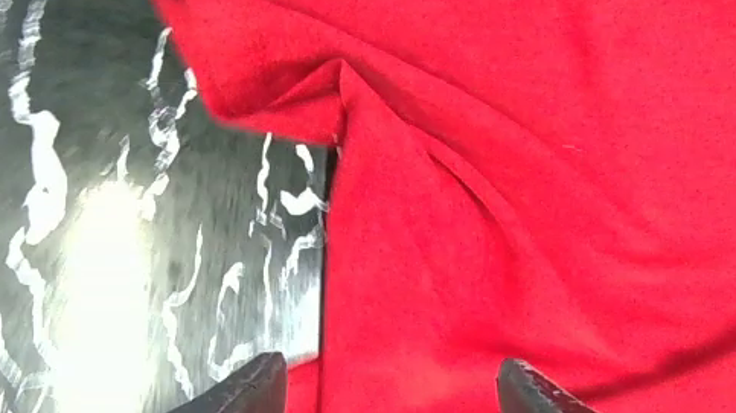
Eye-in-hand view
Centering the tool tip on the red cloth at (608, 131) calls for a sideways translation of 0.10 m to the right.
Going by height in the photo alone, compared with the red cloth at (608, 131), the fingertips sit lower.
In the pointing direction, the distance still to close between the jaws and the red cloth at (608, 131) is 0.17 m.
